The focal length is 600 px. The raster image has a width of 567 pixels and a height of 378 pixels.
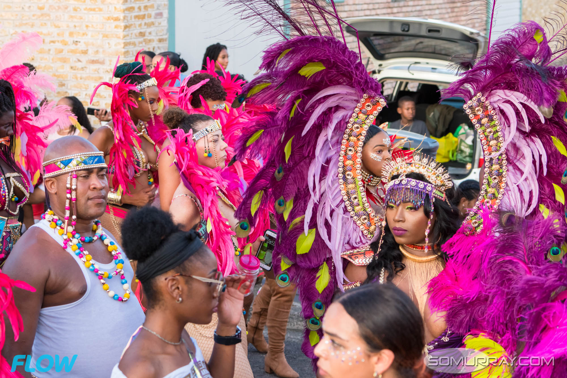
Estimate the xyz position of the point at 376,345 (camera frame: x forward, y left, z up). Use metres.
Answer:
(1.59, -0.24, -0.41)

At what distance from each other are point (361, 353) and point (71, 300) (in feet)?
3.94

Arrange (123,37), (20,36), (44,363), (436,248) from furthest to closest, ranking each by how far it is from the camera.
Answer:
(123,37) > (20,36) > (436,248) > (44,363)

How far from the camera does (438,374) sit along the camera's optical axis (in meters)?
2.29

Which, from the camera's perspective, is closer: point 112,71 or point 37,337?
point 37,337

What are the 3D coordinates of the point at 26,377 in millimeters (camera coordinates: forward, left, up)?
(2219, 948, -695)

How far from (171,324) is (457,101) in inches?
262

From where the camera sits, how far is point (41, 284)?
217 centimetres

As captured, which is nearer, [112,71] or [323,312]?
[323,312]

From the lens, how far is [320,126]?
3031 mm

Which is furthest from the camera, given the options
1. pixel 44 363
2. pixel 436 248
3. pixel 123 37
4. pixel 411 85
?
pixel 411 85

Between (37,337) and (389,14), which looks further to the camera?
(389,14)

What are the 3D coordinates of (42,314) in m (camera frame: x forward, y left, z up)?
(2.25, 0.90, -0.47)

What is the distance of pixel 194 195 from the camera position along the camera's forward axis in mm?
3303

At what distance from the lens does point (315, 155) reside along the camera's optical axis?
303cm

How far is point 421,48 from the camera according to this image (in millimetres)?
6977

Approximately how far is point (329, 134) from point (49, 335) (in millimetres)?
1529

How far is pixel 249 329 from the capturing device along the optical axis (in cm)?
478

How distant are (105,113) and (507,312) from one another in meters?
5.22

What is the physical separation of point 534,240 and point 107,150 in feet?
9.88

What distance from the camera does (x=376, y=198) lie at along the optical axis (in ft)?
10.4

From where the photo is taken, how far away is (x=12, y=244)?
11.0 ft

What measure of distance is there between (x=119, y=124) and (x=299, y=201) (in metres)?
1.69
